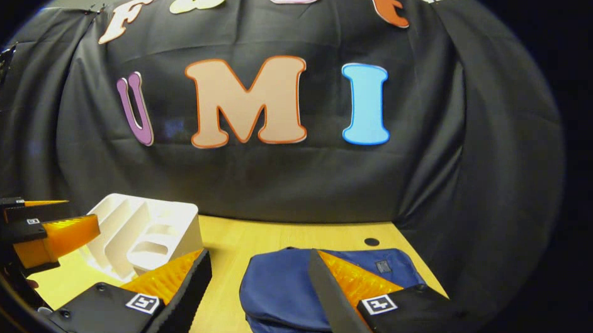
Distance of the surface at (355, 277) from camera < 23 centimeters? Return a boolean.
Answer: true
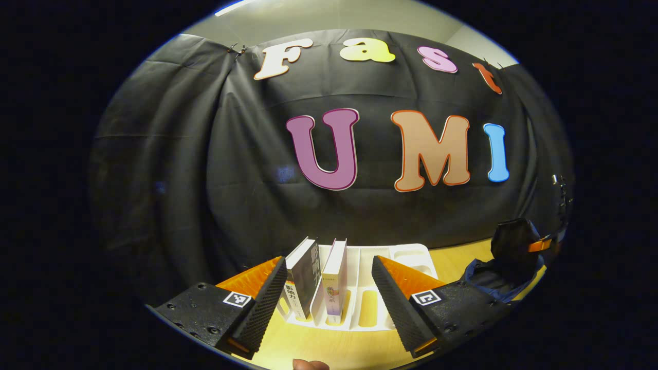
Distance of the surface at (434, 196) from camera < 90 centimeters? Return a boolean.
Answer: true
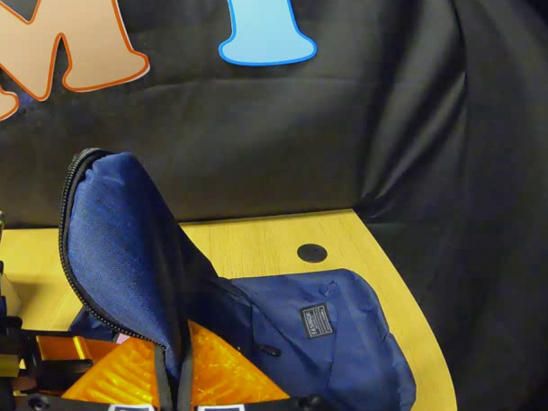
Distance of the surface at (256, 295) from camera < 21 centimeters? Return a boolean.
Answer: false
